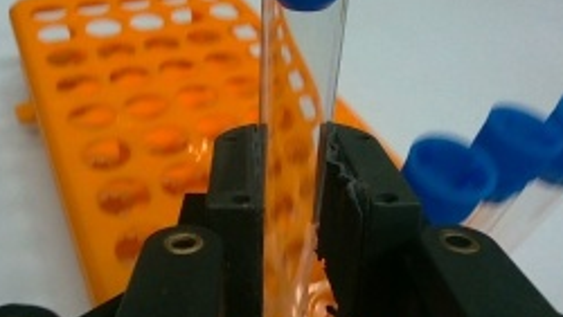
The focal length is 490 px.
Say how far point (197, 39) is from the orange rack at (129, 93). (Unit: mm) about 61 mm
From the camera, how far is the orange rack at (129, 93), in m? about 0.205 m
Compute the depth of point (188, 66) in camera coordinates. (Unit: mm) about 228 mm
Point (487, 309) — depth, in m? about 0.061 m
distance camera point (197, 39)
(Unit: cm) about 25.1 cm
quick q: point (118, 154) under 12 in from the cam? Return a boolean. true
